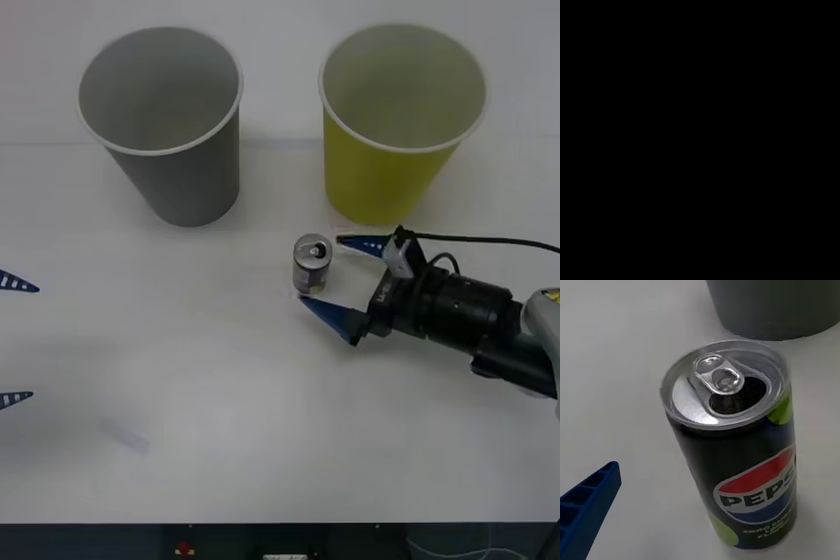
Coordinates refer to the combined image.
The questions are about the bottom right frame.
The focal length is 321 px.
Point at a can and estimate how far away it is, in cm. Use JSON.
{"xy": [737, 447], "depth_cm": 11.4}
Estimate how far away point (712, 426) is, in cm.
11.0
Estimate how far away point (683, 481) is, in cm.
21.1
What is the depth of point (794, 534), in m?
0.18
